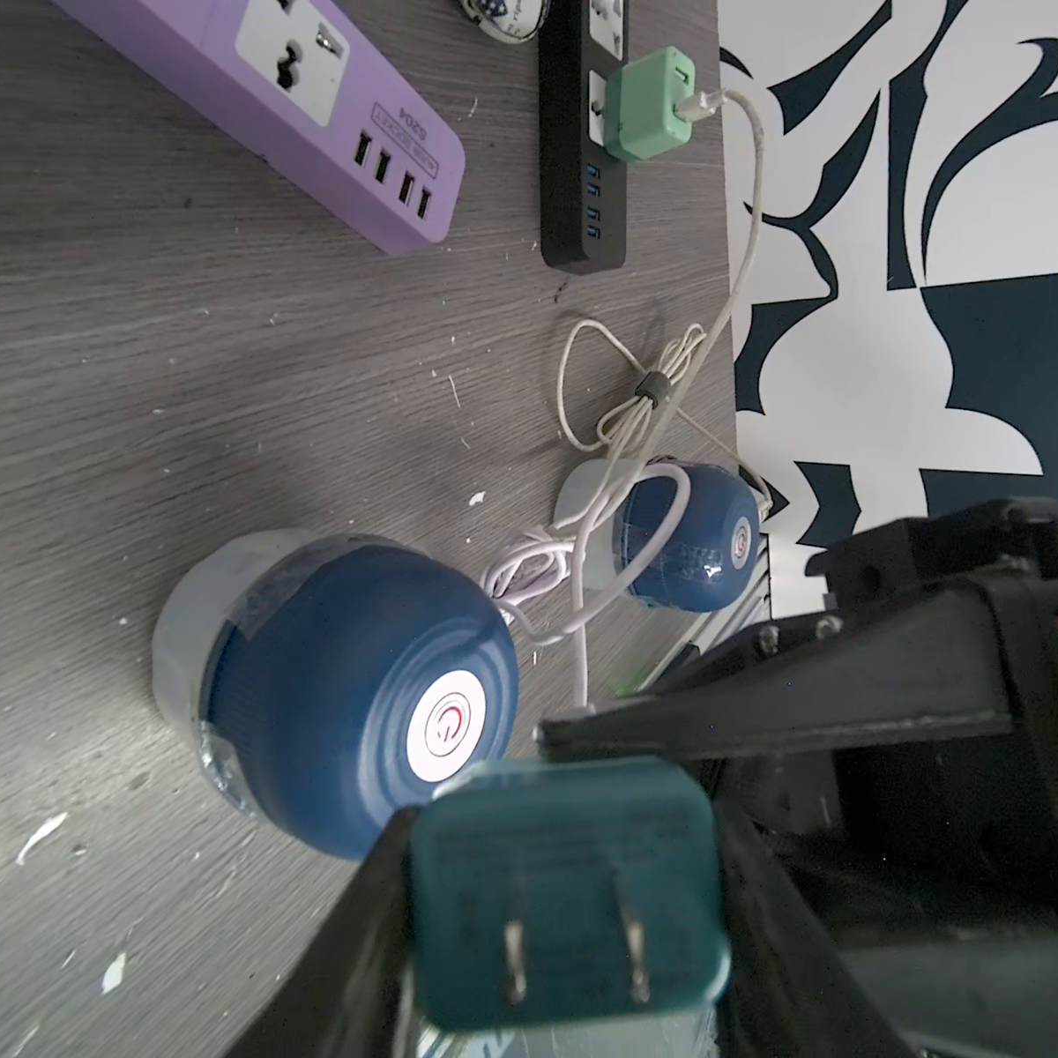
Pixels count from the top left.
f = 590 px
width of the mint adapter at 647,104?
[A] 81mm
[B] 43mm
B
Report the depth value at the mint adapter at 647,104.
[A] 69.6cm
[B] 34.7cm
B
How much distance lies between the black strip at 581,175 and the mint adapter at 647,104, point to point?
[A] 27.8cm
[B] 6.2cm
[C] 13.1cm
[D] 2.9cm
B
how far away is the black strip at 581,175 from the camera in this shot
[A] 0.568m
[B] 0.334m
B
